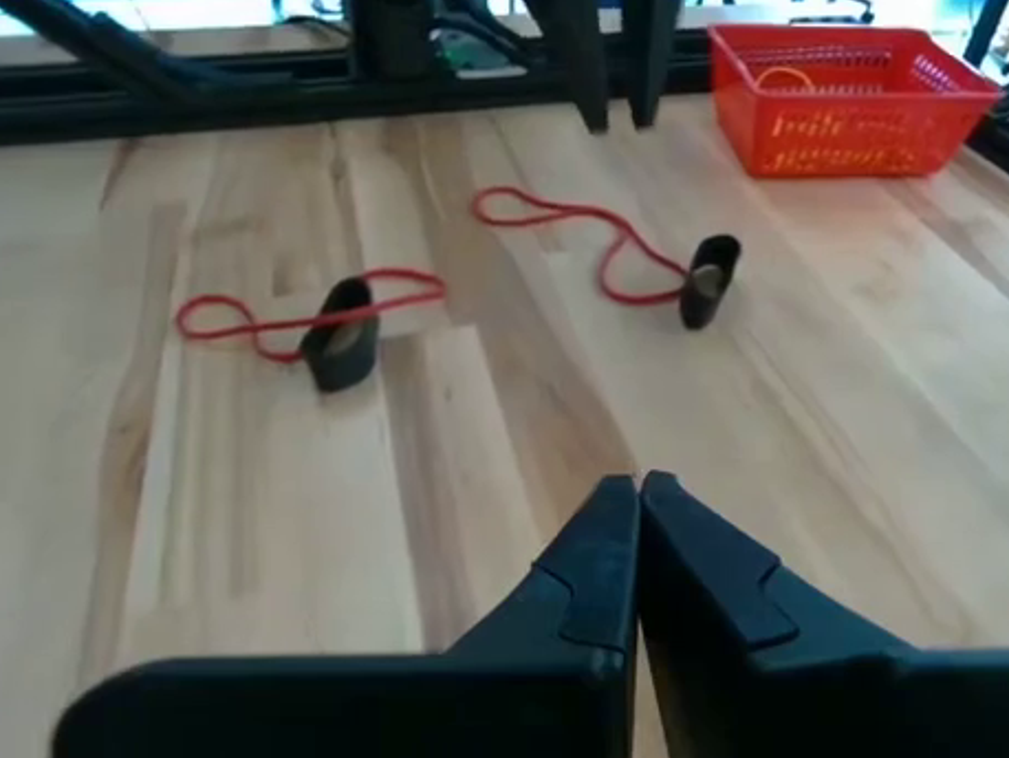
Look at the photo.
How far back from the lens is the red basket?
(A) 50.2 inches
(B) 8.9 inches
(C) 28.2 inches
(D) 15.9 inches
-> (D)
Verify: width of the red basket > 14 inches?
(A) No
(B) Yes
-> (A)
